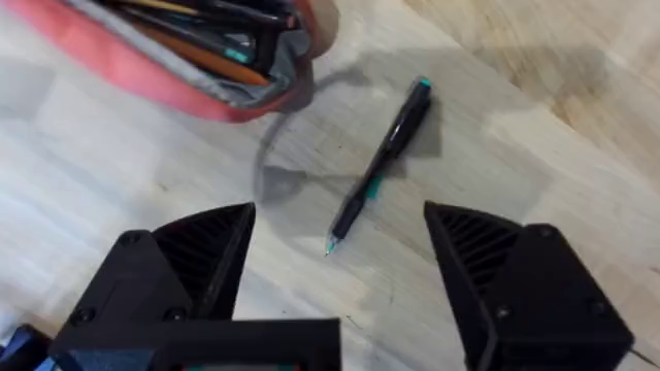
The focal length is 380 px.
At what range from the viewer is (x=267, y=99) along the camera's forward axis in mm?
207

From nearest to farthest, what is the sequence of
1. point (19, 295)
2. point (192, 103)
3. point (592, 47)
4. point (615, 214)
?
1. point (192, 103)
2. point (592, 47)
3. point (615, 214)
4. point (19, 295)

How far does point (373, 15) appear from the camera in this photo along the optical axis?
24.8 centimetres

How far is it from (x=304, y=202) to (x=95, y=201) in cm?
17.3

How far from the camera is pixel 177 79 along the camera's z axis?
18.5 centimetres

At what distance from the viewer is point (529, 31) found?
241mm

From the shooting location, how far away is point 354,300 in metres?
0.304

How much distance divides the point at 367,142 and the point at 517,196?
0.113 metres

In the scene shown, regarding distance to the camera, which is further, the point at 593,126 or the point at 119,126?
the point at 119,126

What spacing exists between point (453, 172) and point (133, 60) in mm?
209

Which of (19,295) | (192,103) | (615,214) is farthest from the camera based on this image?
(19,295)

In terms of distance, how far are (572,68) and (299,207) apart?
20.9 centimetres

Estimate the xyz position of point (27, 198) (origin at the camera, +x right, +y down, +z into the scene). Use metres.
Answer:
(-0.255, 0.015, 0.313)

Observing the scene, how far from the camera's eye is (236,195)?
292 mm

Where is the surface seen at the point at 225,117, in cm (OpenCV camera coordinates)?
(-5.5, -3.1, 19.0)

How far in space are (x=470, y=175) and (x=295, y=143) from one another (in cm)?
12.8

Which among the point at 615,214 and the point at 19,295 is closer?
the point at 615,214

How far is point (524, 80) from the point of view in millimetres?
248

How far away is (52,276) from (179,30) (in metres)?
0.254

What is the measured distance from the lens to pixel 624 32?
0.235 meters

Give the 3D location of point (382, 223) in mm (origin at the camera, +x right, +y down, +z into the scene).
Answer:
(36, 33, 285)

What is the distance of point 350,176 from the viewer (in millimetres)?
278

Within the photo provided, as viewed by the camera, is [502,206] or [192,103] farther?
[502,206]
